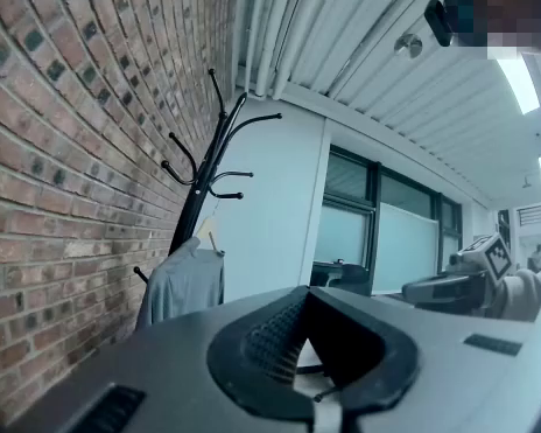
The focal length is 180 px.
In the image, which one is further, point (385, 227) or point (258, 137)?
point (385, 227)

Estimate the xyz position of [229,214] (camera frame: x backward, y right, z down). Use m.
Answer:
(-1.620, -0.377, -0.019)

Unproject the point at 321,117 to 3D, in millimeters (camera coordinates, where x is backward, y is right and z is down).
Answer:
(-1933, 601, -1249)

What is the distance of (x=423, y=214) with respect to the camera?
2604 millimetres

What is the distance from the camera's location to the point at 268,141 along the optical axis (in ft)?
5.802

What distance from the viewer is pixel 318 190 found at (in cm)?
179.9

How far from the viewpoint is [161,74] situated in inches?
21.96

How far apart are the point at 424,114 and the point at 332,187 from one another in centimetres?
162.2

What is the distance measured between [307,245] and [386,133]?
1955 millimetres

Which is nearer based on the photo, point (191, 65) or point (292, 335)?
point (292, 335)

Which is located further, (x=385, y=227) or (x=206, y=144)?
(x=385, y=227)

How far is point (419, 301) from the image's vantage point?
192mm

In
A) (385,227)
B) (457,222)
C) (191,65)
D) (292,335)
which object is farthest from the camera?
(457,222)

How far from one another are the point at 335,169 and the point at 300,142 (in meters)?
0.833

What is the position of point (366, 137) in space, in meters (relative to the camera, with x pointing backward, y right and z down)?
(-2.016, 1.288, -1.091)

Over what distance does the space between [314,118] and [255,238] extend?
157.1 cm

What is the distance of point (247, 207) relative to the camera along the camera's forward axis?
65.16 inches

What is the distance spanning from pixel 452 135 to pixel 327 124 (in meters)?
1.956

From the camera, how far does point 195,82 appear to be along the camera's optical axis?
0.859m

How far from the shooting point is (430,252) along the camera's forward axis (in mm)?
2473

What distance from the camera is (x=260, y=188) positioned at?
1697 mm

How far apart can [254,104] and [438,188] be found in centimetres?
375.6

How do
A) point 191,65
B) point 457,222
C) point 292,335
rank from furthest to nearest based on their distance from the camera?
point 457,222 > point 191,65 > point 292,335
